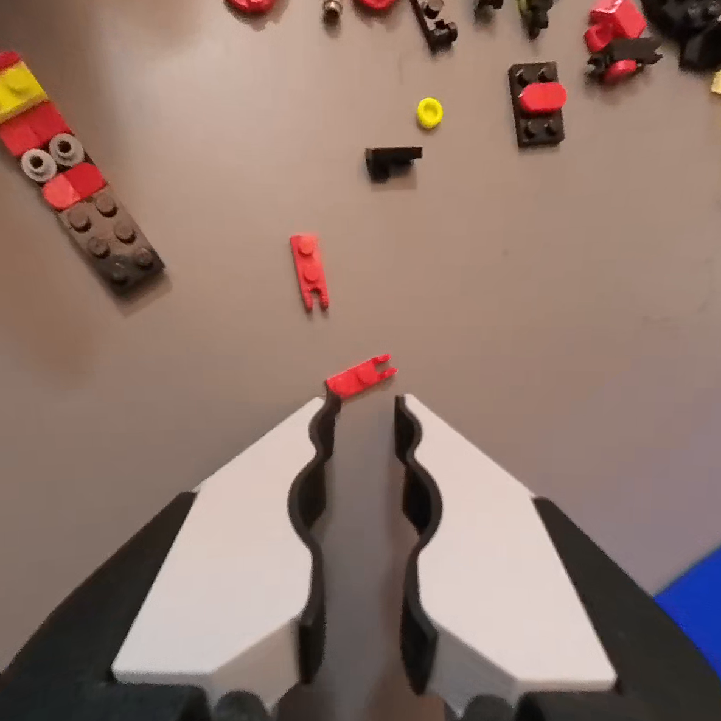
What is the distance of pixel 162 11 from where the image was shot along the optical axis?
0.519 ft

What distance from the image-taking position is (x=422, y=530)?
0.336 ft

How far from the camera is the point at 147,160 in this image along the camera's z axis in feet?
0.503

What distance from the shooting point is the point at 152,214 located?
152 millimetres

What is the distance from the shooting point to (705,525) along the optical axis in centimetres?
18.5

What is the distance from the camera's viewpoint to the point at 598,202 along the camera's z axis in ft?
0.607

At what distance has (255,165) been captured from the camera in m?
0.160

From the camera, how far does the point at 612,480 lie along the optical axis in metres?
0.177
